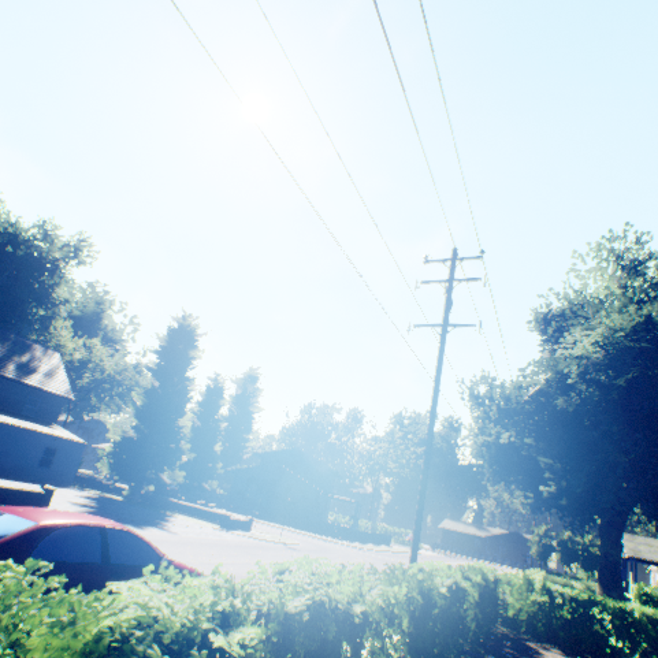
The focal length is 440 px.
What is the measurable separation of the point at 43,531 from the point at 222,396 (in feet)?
169

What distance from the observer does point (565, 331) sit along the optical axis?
104 ft

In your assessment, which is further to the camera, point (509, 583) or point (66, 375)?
point (66, 375)

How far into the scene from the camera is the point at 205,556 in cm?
1521

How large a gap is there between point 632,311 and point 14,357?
45346mm

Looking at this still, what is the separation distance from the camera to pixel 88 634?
1895mm

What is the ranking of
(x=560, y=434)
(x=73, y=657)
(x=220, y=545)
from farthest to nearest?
(x=560, y=434), (x=220, y=545), (x=73, y=657)

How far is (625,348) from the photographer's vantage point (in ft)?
80.4

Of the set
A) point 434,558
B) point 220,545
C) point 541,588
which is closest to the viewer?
point 541,588

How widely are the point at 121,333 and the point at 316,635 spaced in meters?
80.7

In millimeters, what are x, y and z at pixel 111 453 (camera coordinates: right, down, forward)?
(-16764, 9726, 32455)

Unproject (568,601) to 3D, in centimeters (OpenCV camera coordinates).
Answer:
(787, 904, 1399)

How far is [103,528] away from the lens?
6.00 meters

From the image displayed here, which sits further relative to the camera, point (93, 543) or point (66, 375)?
point (66, 375)

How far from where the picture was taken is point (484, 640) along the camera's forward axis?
38.5ft

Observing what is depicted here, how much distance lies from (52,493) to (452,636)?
651 inches

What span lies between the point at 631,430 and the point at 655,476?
2948 millimetres

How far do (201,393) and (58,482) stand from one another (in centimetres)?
2320

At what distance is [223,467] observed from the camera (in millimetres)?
77338

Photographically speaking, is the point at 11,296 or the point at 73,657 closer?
the point at 73,657

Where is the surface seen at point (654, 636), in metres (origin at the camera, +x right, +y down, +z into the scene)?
(9.62, 9.18, 12.56)

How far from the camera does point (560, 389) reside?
27027 millimetres

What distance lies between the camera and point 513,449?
3522cm
